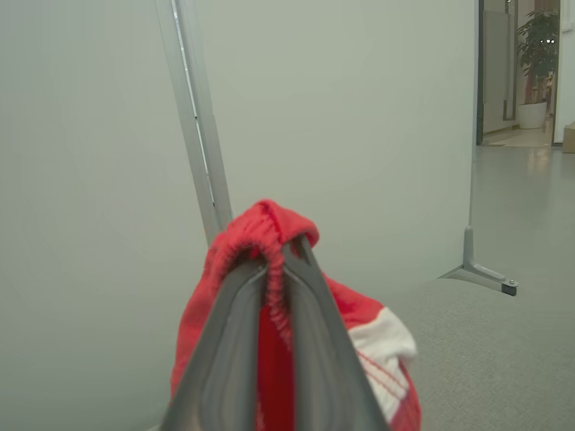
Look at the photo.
Which is nearer in depth, the surface at (536, 146) or the surface at (65, 199)?
I'd say the surface at (65, 199).
Which has the larger depth value, the surface at (90, 83) or the surface at (321, 99)?
That's the surface at (321, 99).
Depth of the surface at (466, 299) from the viewer?
The camera is 0.596 m from the surface at (466, 299).
How far off is the surface at (111, 160) from whoever took this picture?
The camera is 0.527 m from the surface at (111, 160).
How far away from the viewer does the surface at (508, 45) sit?
About 3.724 m.
What's the straight distance from the surface at (508, 45) over to the surface at (466, 299)?
I'd say 4.607 m.
Give an estimate of the distance between the surface at (321, 99) and the surface at (111, 160).
Somewhere around 0.518 m.
